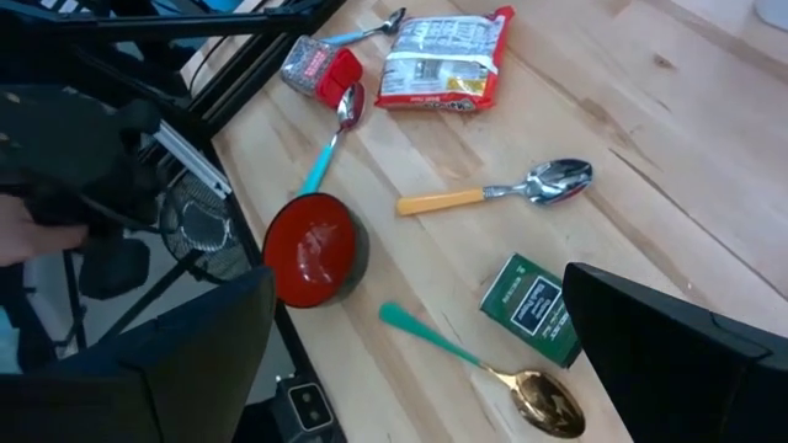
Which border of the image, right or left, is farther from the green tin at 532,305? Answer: left
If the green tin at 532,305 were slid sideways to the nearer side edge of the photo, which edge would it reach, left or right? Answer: right
